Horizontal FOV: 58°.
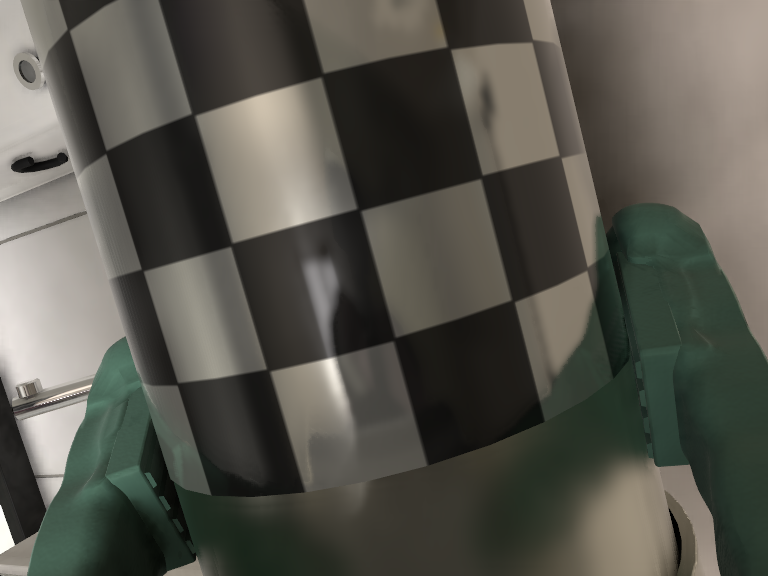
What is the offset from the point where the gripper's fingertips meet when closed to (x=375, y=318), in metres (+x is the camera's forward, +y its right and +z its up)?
(-0.055, -0.003, 0.006)

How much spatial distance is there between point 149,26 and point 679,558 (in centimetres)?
11.0

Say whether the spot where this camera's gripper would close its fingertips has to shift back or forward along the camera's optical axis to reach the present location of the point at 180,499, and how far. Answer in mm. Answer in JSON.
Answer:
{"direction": "back", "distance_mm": 31}

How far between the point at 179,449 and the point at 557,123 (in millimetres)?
69

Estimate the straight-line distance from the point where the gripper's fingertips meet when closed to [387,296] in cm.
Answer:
5.6

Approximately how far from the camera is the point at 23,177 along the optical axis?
0.69 metres

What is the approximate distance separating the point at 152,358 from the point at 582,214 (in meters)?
0.06

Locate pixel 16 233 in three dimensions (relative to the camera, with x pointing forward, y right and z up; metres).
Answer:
(0.798, -0.424, 0.063)

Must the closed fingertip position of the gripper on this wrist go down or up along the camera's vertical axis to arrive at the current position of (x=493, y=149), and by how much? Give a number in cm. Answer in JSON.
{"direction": "up", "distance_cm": 2.6}

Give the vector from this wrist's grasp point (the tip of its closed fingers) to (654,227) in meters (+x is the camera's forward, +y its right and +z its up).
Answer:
(-0.022, 0.042, 0.019)

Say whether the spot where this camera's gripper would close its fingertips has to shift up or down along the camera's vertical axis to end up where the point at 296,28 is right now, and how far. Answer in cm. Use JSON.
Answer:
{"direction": "up", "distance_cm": 3.8}

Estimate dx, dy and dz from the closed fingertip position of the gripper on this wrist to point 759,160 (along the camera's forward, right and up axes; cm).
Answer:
(1.0, 7.7, 3.6)

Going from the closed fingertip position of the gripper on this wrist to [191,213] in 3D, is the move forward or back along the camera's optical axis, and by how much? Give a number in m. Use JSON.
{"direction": "back", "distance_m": 0.053}

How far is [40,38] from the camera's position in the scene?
0.308 ft

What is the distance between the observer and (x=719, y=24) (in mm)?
143

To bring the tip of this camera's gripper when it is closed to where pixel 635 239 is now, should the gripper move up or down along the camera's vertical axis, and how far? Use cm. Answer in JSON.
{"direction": "up", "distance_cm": 1.7}

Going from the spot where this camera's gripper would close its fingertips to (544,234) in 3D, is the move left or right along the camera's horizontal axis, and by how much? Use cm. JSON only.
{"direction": "right", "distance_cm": 1.8}

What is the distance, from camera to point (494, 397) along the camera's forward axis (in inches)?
3.30

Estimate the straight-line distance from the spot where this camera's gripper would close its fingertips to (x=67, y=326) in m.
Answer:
0.75

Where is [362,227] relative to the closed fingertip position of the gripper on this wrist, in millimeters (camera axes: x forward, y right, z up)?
(-56, -5, 16)
